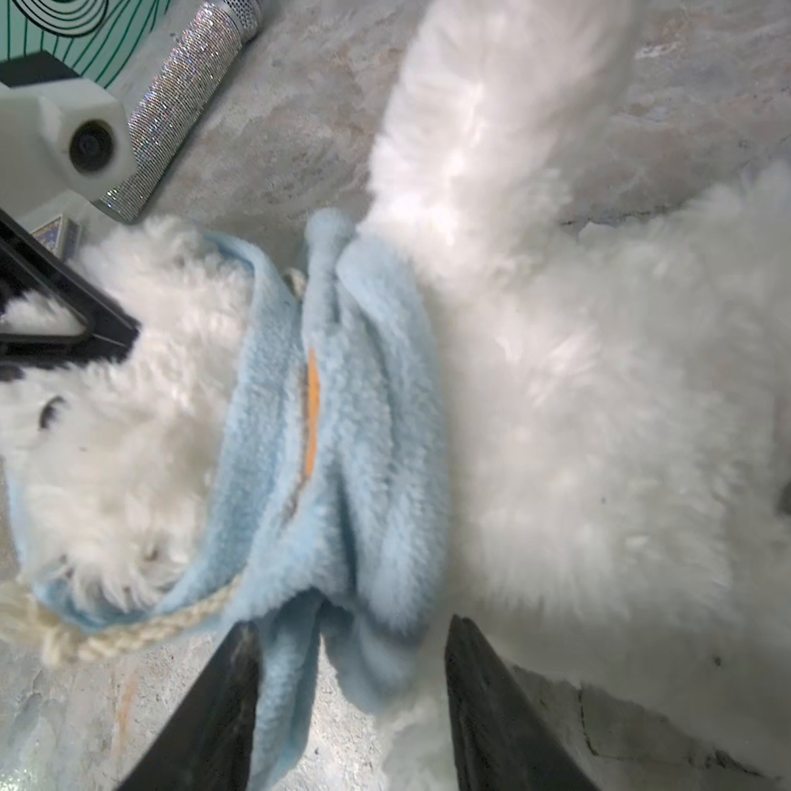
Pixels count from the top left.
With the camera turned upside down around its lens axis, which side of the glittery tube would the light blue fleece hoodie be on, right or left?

Left.

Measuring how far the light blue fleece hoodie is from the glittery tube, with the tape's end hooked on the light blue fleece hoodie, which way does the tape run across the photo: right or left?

Left.

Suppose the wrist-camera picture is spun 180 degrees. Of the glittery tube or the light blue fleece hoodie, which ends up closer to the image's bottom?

The glittery tube.

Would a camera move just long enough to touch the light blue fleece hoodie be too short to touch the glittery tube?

Yes.

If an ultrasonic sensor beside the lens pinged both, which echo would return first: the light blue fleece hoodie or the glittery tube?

The light blue fleece hoodie.

